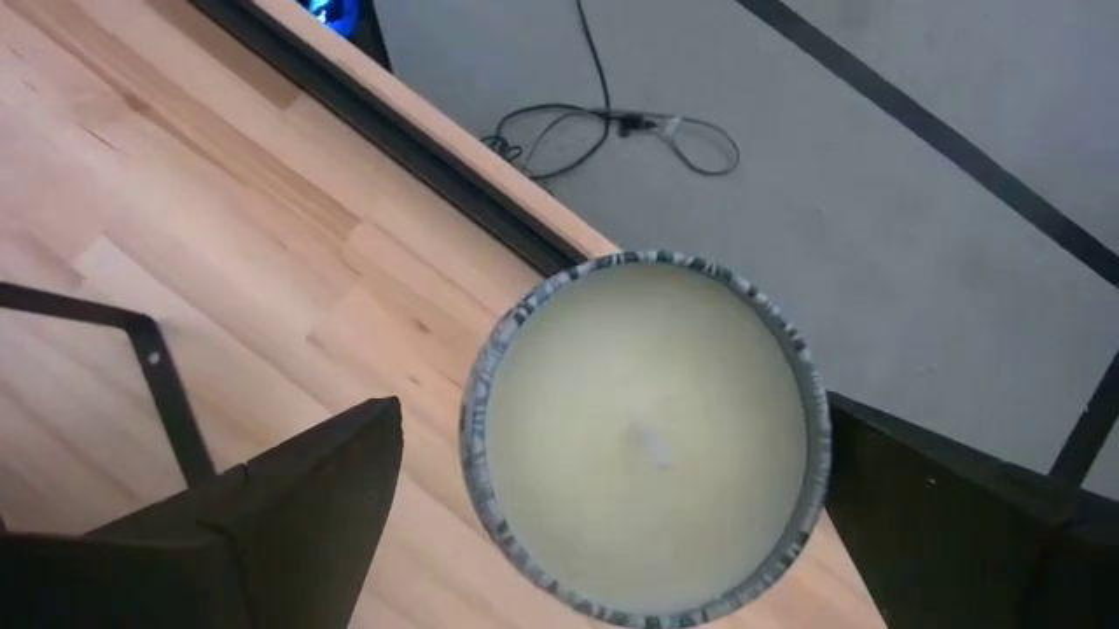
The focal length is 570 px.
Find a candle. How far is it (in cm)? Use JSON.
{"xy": [647, 416], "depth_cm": 9.4}
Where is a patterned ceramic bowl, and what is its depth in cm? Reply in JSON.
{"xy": [747, 591], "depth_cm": 8.7}
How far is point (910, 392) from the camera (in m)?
1.207
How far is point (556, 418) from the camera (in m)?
0.091
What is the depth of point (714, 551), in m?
0.089
